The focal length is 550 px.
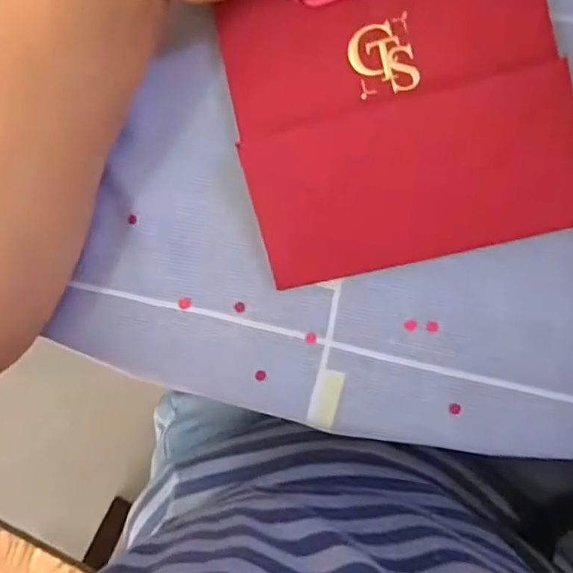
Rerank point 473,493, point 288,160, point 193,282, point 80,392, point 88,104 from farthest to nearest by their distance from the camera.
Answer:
point 80,392 > point 473,493 > point 193,282 > point 288,160 > point 88,104

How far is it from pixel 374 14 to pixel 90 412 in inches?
25.28

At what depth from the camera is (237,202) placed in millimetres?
263

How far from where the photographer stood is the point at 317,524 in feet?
0.968

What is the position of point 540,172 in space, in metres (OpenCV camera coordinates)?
(0.107, -0.048, 0.224)

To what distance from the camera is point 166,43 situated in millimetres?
250

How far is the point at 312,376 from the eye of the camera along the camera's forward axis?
10.39 inches

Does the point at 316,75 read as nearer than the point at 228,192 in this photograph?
Yes

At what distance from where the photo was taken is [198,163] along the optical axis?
0.852ft

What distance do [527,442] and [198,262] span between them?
0.578 feet

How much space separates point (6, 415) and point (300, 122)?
0.601 metres

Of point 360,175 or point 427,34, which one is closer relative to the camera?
point 427,34

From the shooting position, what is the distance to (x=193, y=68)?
9.93 inches

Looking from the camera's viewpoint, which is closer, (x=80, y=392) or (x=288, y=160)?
(x=288, y=160)

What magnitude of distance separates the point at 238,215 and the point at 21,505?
59.0 centimetres

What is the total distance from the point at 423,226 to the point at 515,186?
4.3 cm

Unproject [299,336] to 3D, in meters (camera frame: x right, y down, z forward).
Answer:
(0.006, 0.022, 0.263)

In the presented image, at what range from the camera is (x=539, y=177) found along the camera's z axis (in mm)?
224

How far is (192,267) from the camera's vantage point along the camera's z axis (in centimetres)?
26.8

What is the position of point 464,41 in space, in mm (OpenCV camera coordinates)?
(73, -101, 214)

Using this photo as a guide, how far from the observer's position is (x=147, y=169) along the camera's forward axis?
0.857ft

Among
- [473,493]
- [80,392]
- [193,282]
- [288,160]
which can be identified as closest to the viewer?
[288,160]

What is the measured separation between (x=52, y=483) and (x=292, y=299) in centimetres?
57.8
